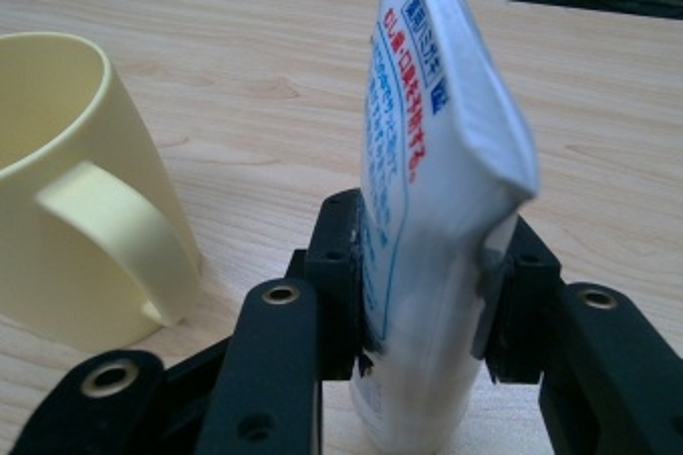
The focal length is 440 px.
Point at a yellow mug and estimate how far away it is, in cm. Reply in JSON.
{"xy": [75, 248], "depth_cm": 13.1}
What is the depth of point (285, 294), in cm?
7.6
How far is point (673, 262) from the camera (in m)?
0.197
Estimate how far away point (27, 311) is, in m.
0.144
